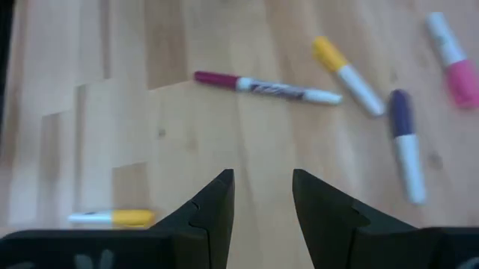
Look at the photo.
1. Taking error as where the robot ended minus where it should be, in image x increasing rightward: if it should be at the blue-capped marker at <400, 105> but ended at the pink marker at <243, 84>, is the error negative or positive?
negative
2. Would pushing the blue-capped marker at <400, 105> toward the gripper mean moving it rightward in the camera's view?
no
